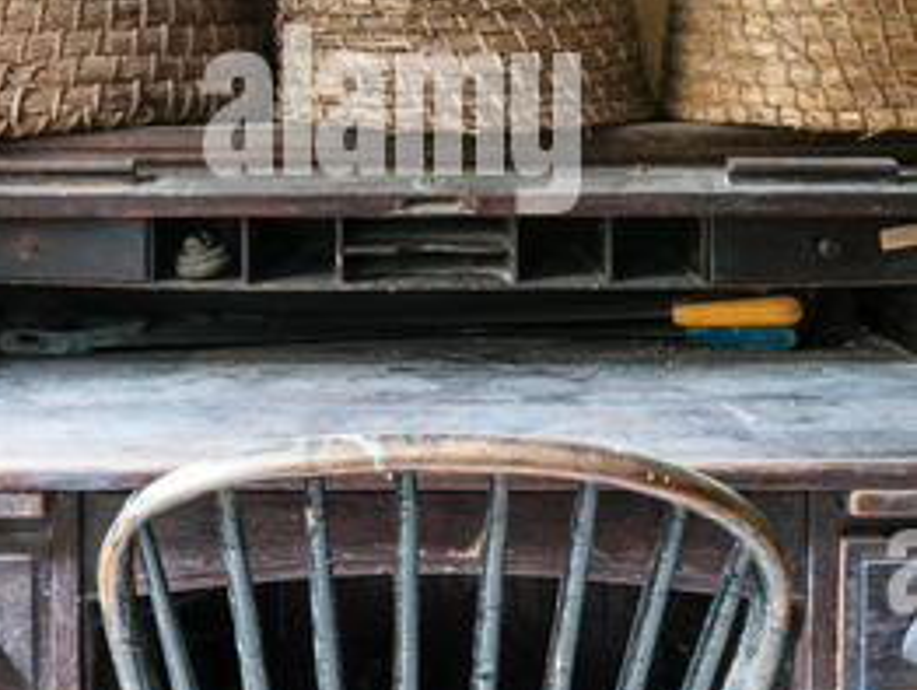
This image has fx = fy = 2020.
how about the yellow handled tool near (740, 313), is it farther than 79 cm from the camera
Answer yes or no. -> Yes.
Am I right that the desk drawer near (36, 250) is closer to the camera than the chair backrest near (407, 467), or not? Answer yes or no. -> No.
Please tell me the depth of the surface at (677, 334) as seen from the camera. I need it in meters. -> 1.767 m.
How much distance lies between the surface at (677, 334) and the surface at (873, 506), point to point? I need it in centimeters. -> 37.5 cm.
